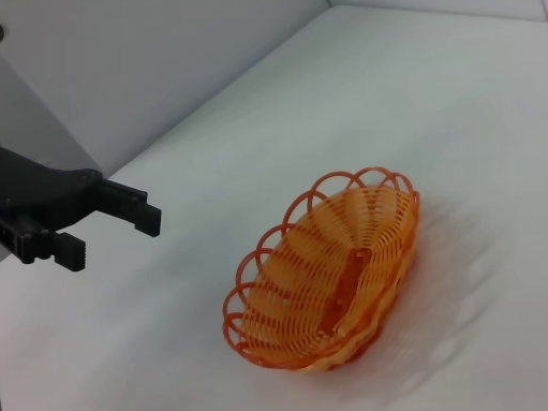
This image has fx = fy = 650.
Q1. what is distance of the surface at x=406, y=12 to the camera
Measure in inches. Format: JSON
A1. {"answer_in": 35.6}

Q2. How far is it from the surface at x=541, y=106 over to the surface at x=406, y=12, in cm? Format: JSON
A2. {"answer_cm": 36.2}

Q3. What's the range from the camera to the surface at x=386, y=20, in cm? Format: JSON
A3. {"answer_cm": 91.8}

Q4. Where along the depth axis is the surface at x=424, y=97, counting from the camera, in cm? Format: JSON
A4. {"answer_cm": 71.2}

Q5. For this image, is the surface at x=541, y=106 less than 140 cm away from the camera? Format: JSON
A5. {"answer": true}

